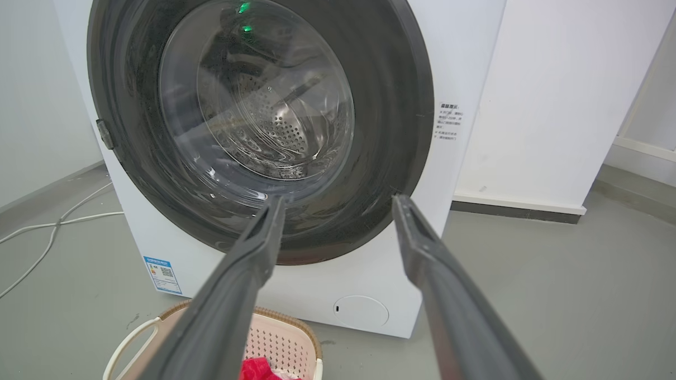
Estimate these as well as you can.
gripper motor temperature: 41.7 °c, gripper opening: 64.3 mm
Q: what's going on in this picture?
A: a two-fingered gripper is in front of a white front-loading washing machine, with a laundry basket on the grey floor below it.
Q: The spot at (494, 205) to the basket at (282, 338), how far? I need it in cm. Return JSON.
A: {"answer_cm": 92.3}
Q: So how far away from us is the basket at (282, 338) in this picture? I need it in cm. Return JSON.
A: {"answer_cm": 51.6}
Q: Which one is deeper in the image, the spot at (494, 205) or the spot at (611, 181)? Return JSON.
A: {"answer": "spot at (611, 181)"}
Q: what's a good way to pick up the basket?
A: grip it by the handle and keep it level
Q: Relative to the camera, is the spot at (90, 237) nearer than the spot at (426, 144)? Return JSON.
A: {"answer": false}
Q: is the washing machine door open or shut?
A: the washing machine door is shut.
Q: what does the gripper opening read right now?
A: 64.3 mm
